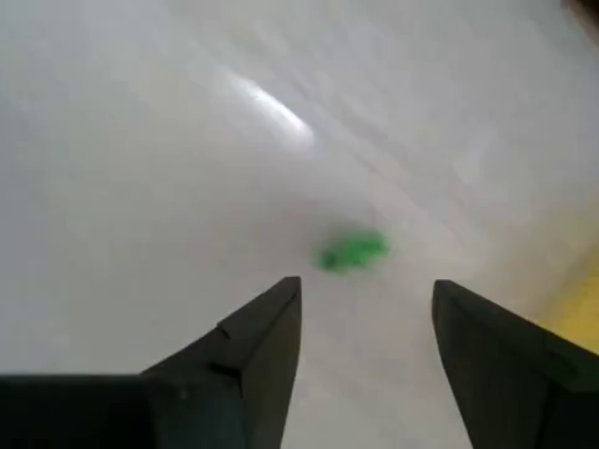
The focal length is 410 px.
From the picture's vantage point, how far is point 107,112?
0.187 metres

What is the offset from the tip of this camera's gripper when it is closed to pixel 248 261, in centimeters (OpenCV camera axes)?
(-4.4, -0.2, 8.8)

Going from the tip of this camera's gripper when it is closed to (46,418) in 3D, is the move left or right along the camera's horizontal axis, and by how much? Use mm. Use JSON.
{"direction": "left", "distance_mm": 42}

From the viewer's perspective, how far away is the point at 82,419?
3.6 cm

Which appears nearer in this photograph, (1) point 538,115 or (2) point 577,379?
(2) point 577,379

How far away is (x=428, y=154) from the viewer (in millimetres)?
194

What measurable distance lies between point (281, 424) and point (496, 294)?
6.28 inches

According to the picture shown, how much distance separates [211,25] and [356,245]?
0.121m

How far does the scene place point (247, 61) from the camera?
187 millimetres

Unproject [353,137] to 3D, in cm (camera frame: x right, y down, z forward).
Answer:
(2.6, -4.2, 19.3)

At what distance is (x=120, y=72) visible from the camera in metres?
0.185

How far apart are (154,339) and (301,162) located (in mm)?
110

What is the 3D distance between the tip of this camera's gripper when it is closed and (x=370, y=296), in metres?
0.096

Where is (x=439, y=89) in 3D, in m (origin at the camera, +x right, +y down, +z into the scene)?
(0.068, -0.066, 0.191)

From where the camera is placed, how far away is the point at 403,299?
0.202 metres

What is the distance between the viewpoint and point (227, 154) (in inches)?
7.54

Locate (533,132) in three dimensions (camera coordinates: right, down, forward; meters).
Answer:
(0.120, -0.047, 0.196)

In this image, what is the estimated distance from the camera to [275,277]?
0.648 ft

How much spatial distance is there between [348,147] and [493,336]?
13.6cm

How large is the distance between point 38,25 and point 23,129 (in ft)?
0.146

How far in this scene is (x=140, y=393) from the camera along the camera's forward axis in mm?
36

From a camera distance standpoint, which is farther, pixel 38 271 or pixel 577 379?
pixel 38 271

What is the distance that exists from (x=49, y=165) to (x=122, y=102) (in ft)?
0.140

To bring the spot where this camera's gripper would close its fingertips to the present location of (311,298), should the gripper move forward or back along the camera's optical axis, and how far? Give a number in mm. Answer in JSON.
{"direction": "forward", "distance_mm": 90}
